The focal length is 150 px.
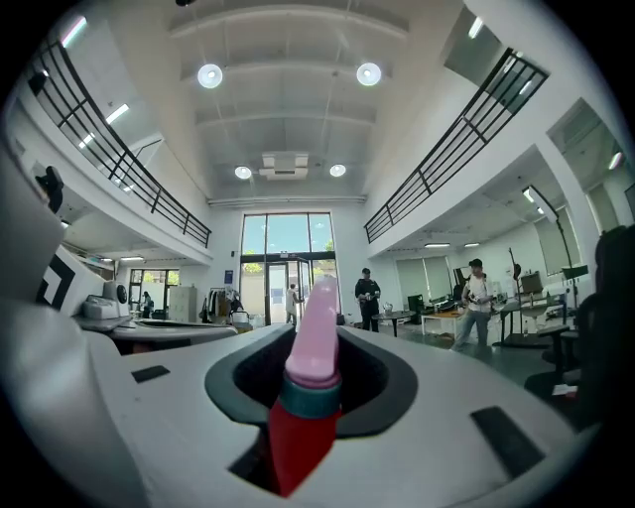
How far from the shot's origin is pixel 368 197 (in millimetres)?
4574

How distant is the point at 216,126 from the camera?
9.108 feet

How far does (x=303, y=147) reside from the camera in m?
3.83

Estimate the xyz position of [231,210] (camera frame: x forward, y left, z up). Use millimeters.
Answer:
(4660, 2888, 1420)

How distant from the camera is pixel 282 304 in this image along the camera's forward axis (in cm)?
423.9

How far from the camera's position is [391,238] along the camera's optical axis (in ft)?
11.19

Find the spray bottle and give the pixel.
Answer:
[311,342]

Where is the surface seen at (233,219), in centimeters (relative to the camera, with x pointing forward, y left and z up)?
(458.4, 274.3, 108.2)

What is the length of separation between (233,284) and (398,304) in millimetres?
5093

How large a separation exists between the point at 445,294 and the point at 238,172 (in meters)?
8.17

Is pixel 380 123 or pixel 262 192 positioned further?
pixel 262 192

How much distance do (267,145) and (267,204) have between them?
1882 mm

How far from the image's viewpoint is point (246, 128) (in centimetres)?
303.7

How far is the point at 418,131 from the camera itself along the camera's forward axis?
7.057 ft

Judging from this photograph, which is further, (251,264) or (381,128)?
(251,264)

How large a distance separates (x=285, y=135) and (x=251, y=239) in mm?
3263

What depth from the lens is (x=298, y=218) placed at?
16.528 ft
